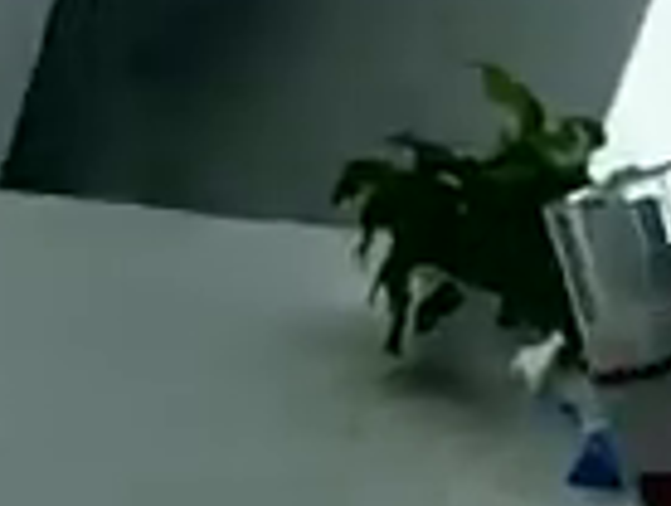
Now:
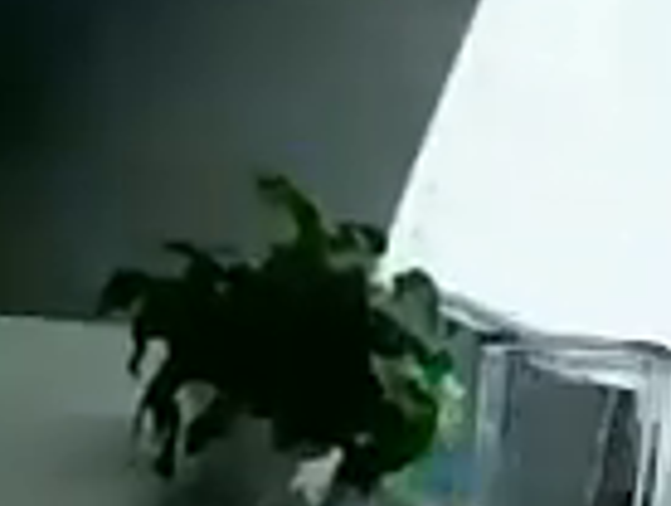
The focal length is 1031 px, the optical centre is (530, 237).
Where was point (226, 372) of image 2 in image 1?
[452, 258]
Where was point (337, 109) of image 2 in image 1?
[542, 30]
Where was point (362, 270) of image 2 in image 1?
[582, 165]
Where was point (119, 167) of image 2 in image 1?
[325, 88]
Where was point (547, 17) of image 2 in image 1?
out of view
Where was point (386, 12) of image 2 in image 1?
out of view
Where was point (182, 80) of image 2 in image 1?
[387, 3]
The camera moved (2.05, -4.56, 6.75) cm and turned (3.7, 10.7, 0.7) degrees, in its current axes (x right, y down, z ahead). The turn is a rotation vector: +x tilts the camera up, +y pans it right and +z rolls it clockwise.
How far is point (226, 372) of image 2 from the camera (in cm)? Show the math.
Match in image 1: (452, 258)
Lens distortion: too large to triangulate
Estimated depth ≈ 104.4 cm
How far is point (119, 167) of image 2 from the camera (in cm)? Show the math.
Match in image 1: (325, 88)
Lens distortion: too large to triangulate
Estimated depth ≈ 307.0 cm
